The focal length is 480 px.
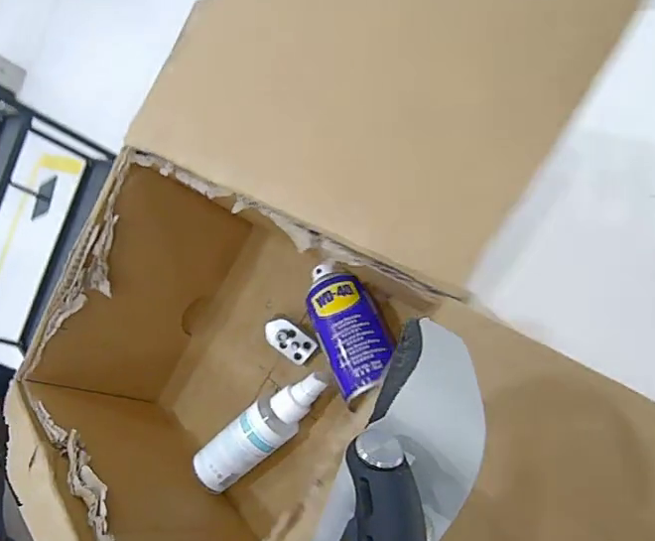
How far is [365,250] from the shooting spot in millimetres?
198

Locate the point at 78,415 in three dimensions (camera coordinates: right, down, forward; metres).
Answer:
(-0.217, 0.127, 0.371)

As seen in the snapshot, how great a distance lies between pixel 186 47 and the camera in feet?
1.177

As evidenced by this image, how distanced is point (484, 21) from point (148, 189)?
0.276 m

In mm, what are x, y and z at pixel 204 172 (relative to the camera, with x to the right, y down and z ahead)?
(-75, -57, 285)

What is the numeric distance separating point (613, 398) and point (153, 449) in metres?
0.335

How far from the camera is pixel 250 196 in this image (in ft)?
0.830

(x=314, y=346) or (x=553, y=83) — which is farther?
(x=314, y=346)

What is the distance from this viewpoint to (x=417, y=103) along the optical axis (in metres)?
0.207

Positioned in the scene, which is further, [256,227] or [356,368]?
[256,227]

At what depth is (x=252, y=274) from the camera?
0.455 meters

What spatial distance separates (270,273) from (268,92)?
0.200 metres

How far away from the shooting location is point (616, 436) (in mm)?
269

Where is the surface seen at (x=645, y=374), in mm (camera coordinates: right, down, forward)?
(163, 55, 274)

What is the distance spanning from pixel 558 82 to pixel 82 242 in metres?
0.338

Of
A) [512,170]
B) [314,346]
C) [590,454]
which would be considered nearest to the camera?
[512,170]

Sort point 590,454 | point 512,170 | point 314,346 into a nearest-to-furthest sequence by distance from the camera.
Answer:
point 512,170 → point 590,454 → point 314,346

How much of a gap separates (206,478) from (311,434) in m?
0.097

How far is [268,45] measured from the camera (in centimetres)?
28.8

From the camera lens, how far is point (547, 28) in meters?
0.184

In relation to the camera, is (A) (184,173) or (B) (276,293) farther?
(B) (276,293)

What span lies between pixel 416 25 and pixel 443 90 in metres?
0.040

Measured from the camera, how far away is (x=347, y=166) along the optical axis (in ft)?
0.715
